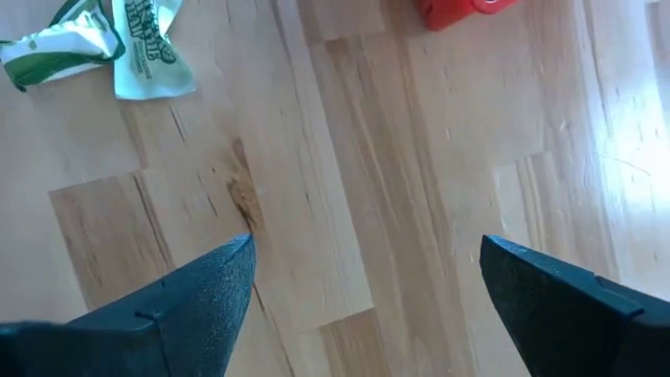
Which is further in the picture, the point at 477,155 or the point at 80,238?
the point at 477,155

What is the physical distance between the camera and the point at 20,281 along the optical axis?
0.15m

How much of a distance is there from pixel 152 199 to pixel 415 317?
0.490 ft

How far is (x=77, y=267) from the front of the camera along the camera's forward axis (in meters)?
0.15

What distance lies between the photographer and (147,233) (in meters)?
0.16

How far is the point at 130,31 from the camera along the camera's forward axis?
15.2cm

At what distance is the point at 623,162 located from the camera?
0.21 meters

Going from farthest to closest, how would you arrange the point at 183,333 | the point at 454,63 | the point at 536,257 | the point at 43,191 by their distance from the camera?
1. the point at 454,63
2. the point at 43,191
3. the point at 536,257
4. the point at 183,333

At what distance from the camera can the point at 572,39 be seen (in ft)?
0.67

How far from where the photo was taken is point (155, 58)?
0.16 m

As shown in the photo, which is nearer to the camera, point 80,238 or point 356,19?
point 80,238

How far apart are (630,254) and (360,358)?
0.617 feet

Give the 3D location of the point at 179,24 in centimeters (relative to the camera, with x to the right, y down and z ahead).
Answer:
(-7.5, -7.8, 16.0)

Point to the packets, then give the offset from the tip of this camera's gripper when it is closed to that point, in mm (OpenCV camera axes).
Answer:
(105,47), offset (-115, -82, 41)

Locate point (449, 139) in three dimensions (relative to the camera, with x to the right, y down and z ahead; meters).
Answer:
(0.062, -0.028, 0.190)

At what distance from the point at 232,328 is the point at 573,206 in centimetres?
21.2

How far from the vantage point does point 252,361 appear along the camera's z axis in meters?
0.17

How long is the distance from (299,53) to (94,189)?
0.12 metres
